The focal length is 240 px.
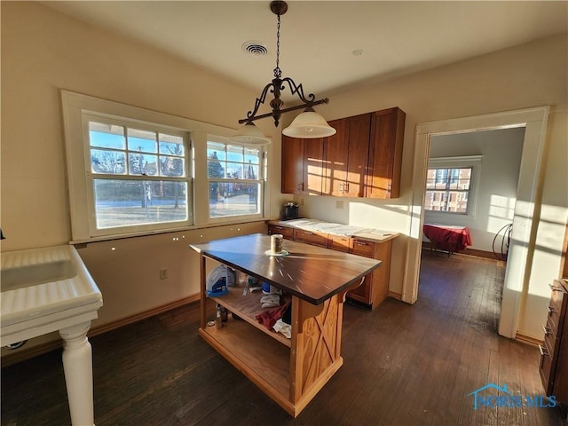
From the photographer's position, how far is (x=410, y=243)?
9.58 ft

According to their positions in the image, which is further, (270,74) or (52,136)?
(270,74)

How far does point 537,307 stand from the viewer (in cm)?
222

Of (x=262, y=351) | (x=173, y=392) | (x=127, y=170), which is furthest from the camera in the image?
(x=127, y=170)

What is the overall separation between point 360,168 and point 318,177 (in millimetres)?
647

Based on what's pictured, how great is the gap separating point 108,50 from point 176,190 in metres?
1.38

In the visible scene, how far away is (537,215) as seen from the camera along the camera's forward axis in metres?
2.18

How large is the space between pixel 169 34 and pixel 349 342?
3.24 meters

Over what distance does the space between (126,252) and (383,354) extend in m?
2.59

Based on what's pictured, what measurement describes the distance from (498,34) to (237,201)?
123 inches

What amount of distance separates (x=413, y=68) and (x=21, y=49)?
351 cm

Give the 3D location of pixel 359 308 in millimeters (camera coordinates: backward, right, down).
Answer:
(-2854, 904, 1137)

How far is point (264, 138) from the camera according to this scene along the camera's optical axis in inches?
77.0

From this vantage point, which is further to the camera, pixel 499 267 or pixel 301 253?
pixel 499 267

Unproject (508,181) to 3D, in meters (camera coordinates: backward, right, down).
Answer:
(-4.82, 4.53, -0.63)

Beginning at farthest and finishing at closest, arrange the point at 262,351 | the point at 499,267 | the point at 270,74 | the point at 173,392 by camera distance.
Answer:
the point at 499,267
the point at 270,74
the point at 262,351
the point at 173,392

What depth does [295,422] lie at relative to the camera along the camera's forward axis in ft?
4.80

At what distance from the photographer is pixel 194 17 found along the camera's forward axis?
1.91 m

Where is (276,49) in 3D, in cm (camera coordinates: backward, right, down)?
(-233, -7, -159)

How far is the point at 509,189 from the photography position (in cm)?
482

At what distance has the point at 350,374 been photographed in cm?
184

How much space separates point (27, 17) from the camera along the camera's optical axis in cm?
179

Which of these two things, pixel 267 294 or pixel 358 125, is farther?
pixel 358 125
